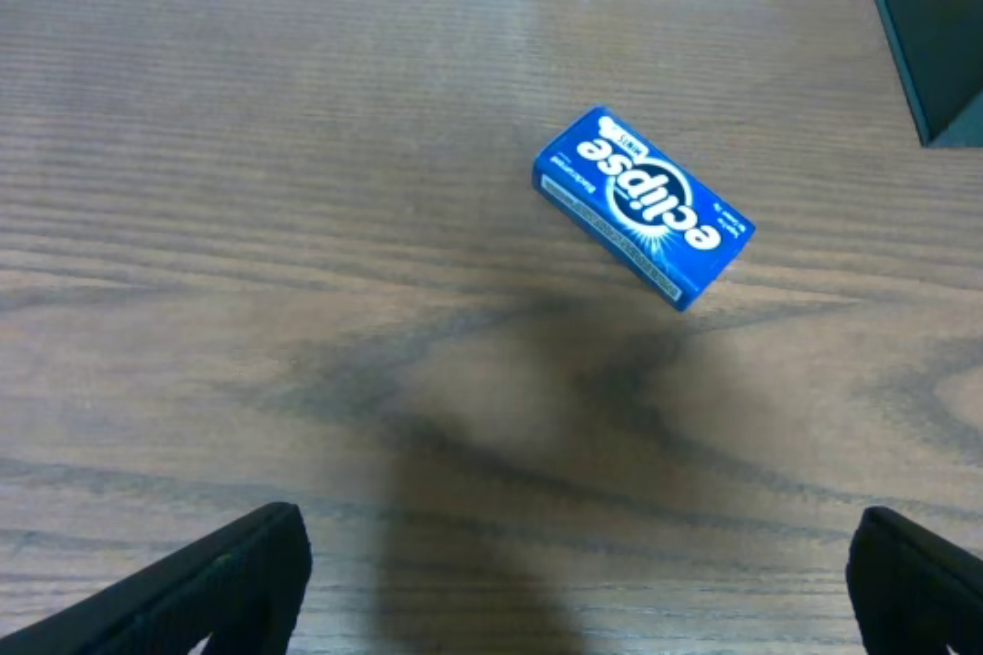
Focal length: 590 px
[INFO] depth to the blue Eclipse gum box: 20.9 cm.
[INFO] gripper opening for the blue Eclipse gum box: 3.9 cm.
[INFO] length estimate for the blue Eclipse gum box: 7.6 cm.
